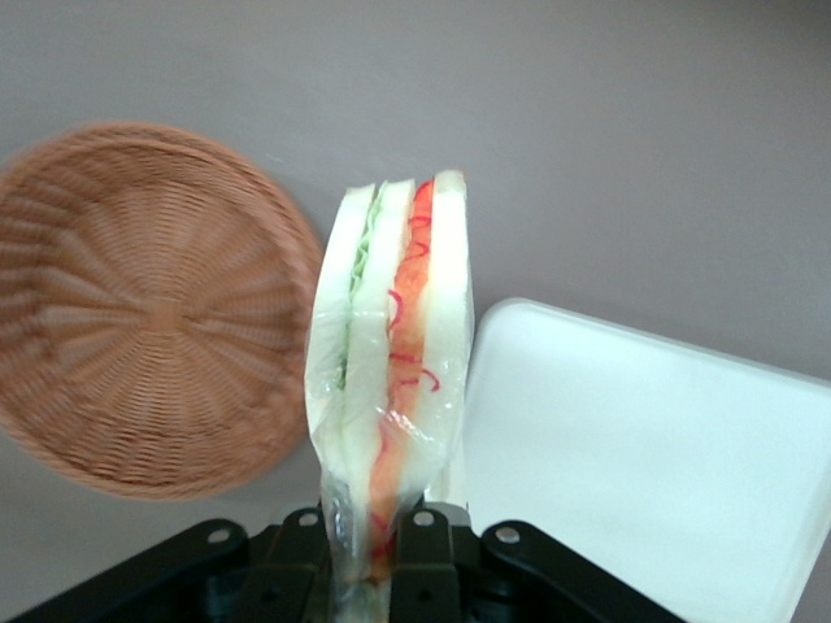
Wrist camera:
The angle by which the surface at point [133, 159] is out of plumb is 26°.
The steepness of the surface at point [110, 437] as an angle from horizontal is 57°.
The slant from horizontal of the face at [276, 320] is 2°.
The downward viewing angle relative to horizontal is 82°.
